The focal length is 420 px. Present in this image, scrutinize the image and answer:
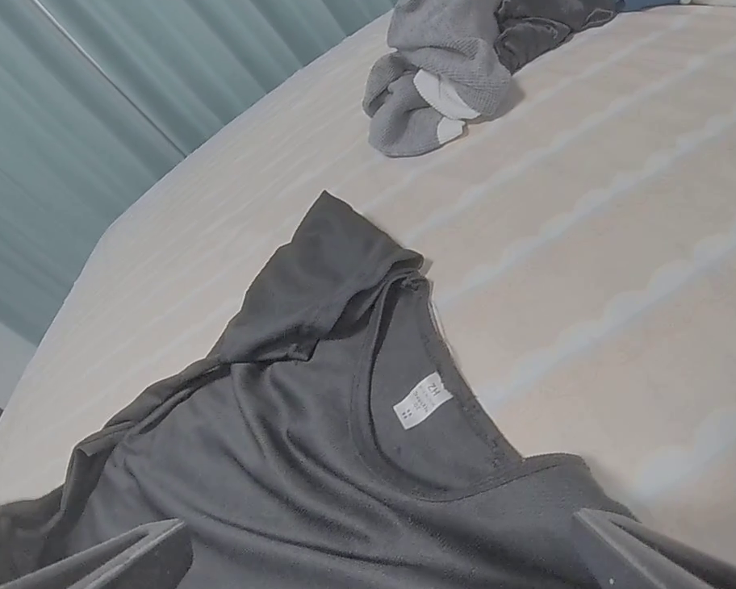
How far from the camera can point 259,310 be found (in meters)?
0.317

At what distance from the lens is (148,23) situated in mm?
1229

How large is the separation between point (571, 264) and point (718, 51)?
0.261 meters

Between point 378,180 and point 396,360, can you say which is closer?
point 396,360

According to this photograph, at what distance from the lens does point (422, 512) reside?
0.175 meters

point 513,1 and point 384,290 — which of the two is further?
point 513,1

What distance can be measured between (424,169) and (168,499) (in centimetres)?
35.1

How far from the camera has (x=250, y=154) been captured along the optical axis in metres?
0.772

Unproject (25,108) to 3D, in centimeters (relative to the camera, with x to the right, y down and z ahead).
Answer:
(-136.6, -76.0, 130.6)

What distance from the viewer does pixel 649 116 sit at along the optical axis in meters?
0.258

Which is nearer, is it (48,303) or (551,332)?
(551,332)

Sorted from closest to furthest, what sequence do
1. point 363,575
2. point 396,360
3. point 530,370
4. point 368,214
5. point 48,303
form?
1. point 363,575
2. point 530,370
3. point 396,360
4. point 368,214
5. point 48,303

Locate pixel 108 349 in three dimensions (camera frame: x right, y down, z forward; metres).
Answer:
(-0.392, 0.080, 0.566)

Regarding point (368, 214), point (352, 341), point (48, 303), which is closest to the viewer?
point (352, 341)

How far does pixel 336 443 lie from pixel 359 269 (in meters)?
0.119

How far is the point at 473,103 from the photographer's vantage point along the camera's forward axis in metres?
0.358

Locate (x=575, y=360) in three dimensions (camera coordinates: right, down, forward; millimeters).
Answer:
(101, 31, 189)

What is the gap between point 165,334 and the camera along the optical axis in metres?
0.472

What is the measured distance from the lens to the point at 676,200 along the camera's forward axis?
0.208 meters

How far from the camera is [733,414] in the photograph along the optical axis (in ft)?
0.432

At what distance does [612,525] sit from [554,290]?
161mm

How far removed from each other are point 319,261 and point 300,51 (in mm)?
1380

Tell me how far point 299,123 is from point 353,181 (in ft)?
1.142
